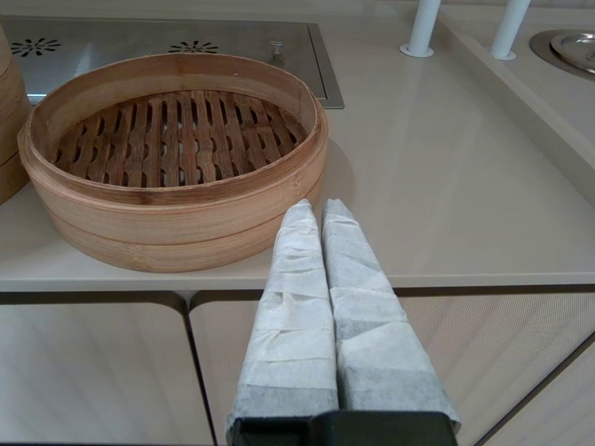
> If I'm looking through this camera, how far away is the surface at (x=111, y=40) in cm?
Approximately 68.9 cm.
> Is the surface at (x=552, y=255) located more distant from the camera compared to the surface at (x=129, y=88)? (Y/N)
N.
> Does the surface at (x=455, y=88) lie farther from the camera than the surface at (x=220, y=281)? (Y/N)
Y.
> Could you estimate how far the surface at (x=414, y=236) is from the camera in cm?
Close to 37.5 cm.
> distance camera the surface at (x=447, y=252)
(Unit: cm)
36.3 cm or so.
> How much distance lies between the surface at (x=129, y=88) and the surface at (x=111, y=40), point to point in cm?
They're about 31.4 cm apart.
